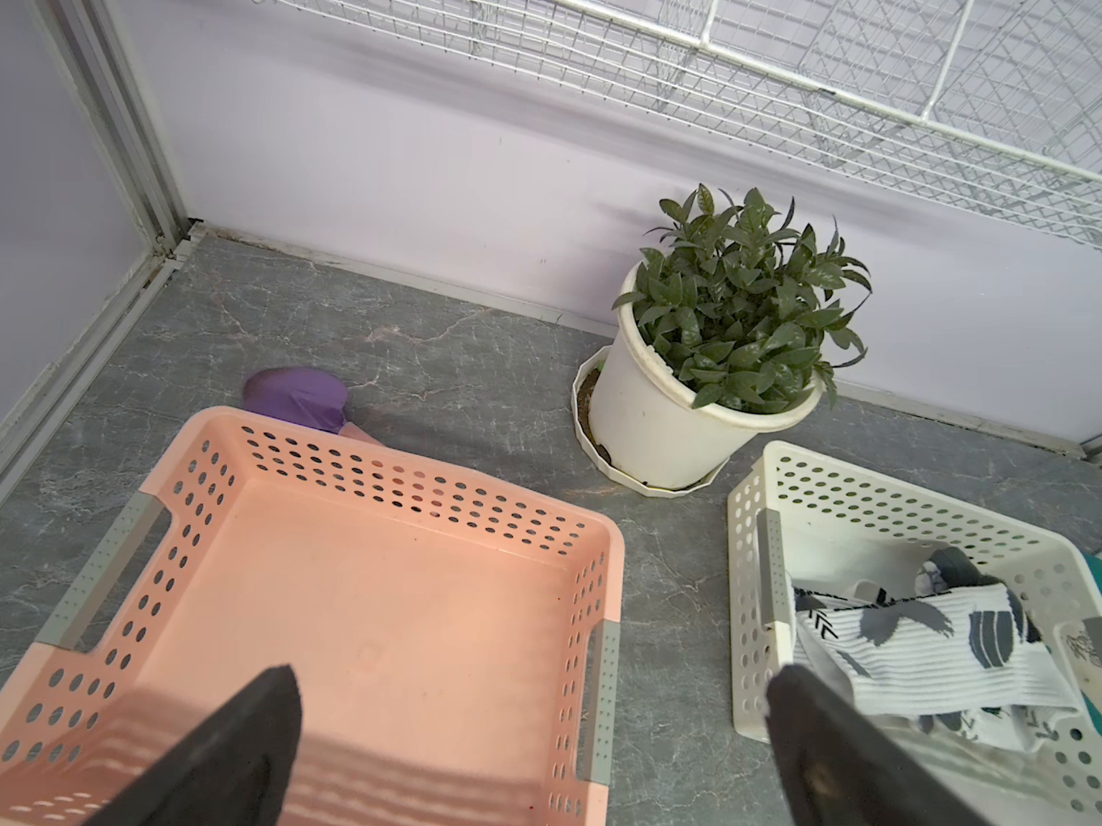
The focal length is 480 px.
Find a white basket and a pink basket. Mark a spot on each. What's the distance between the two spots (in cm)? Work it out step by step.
White basket: pixel (864, 524), depth ~ 46.4 cm
Pink basket: pixel (352, 560), depth ~ 36.6 cm
Difference in the image plane ~ 45.7 cm
Depth difference = 46.4 - 36.6 = 9.8 cm
Total distance = sqrt(difference in the image plane**2 + depth difference**2) = sqrt(45.7**2 + 9.8**2) = 46.7 cm
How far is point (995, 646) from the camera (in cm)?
37.4
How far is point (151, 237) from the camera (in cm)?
51.0
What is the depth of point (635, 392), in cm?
37.7
